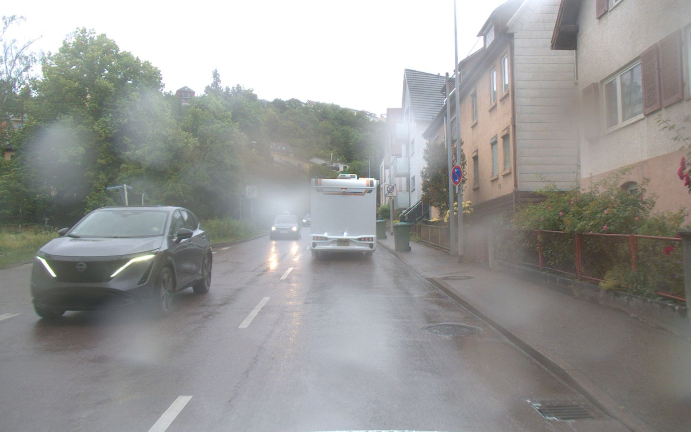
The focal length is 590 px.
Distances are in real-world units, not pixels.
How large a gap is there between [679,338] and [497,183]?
17.1 meters

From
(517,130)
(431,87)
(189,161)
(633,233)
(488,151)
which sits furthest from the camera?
(431,87)

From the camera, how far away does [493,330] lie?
772 cm

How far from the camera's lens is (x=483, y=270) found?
14703 mm

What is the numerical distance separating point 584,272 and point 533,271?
5.49 ft

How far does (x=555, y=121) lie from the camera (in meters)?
20.6

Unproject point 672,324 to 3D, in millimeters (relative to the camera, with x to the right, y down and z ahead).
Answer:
(3907, 1232, 7032)

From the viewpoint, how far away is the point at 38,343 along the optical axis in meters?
7.06

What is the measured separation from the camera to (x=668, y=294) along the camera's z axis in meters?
7.31

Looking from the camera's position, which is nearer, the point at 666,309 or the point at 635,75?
the point at 666,309

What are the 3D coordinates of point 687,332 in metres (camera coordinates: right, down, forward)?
(3.88, 1.26, 6.68)

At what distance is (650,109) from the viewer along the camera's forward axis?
11.9 metres

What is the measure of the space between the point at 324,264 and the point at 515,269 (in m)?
7.06

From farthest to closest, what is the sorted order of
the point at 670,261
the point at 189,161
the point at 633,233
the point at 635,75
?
1. the point at 189,161
2. the point at 635,75
3. the point at 633,233
4. the point at 670,261

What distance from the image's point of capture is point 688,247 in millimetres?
6659

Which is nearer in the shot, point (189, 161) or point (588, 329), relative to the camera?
point (588, 329)

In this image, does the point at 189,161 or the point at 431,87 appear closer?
the point at 189,161

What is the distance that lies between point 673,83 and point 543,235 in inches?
143

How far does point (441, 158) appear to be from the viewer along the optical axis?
81.5 feet

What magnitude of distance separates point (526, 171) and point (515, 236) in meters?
7.85

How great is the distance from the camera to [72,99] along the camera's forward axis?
37.7 metres

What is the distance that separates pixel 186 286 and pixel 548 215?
6733mm

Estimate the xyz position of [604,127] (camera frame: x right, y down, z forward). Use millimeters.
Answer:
(6218, -2036, 14144)
